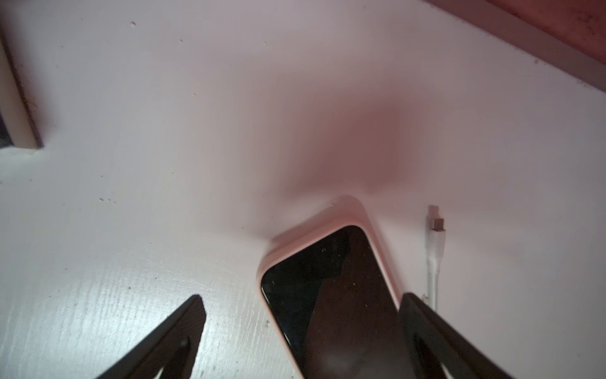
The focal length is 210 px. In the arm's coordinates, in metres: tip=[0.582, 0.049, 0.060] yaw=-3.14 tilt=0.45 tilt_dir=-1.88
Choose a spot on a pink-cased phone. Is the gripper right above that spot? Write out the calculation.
Pink-cased phone: at (331, 289)
Going straight down, the gripper lands at: (291, 272)
Error right in the image ≈ 0.026 m
Error up in the image ≈ -0.013 m
Image right, in the arm's axes = (cos(yaw), sin(yaw)) = (cos(-3.14), sin(-3.14)) = (-1.000, -0.002)
Image up, in the arm's axes = (-sin(yaw), cos(yaw)) = (0.002, -1.000)
Move = error right * image right + error up * image up = 0.026 * (-1.000, -0.002) + (-0.013) * (0.002, -1.000) = (-0.026, 0.013) m
Target = tip + move = (0.582, 0.049) + (-0.026, 0.013) = (0.556, 0.062) m
Length of the move = sqrt((-0.026)^2 + 0.013^2) = 0.029 m
Lined up (within 0.02 m)? 0.029 >= 0.02, so no
